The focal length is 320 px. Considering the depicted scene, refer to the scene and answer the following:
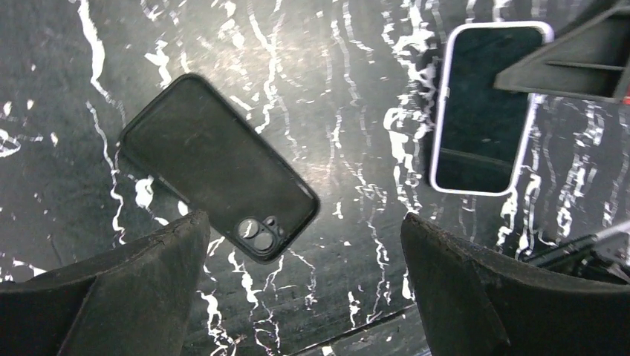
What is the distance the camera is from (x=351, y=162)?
28.8cm

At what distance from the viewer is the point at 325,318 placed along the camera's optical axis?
12.30 inches

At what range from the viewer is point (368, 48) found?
27.2 centimetres

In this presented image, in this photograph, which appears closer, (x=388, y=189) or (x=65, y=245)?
(x=65, y=245)

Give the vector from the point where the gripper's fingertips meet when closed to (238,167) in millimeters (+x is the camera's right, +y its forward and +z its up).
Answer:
(-53, 103, 28)

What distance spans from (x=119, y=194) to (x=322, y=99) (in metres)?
0.169

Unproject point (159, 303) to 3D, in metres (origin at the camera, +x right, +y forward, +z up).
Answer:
(-0.047, 0.100, -0.038)

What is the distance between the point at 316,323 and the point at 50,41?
302 mm

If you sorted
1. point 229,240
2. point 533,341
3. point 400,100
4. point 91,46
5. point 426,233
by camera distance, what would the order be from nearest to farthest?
point 533,341
point 426,233
point 91,46
point 229,240
point 400,100

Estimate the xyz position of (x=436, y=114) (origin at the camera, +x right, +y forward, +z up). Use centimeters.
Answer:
(12.0, 30.3, 6.3)

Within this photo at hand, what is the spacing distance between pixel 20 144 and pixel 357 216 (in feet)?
0.839

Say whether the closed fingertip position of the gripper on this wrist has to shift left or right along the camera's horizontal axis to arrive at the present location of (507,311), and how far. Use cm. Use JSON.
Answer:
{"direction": "right", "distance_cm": 4.6}

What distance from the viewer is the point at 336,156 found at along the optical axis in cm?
28.2

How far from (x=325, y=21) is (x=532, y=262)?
1.293 feet

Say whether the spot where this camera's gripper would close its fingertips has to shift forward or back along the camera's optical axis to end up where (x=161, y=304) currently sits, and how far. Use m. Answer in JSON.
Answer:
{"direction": "back", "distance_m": 0.048}

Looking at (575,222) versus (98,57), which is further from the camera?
(575,222)

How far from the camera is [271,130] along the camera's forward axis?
256 mm

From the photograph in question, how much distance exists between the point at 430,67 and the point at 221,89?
19.2cm

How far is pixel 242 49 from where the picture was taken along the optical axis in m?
0.237

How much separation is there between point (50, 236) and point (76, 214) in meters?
0.021

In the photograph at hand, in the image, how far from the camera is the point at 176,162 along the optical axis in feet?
0.771

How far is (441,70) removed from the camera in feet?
0.992

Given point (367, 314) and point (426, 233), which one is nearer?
point (426, 233)

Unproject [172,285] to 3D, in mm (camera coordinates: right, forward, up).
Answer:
(-47, 110, -36)

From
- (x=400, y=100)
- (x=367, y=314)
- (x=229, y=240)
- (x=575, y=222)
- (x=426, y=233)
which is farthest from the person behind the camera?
(x=575, y=222)

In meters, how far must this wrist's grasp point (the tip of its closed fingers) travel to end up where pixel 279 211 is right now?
0.124

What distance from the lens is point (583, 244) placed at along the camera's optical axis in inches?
17.40
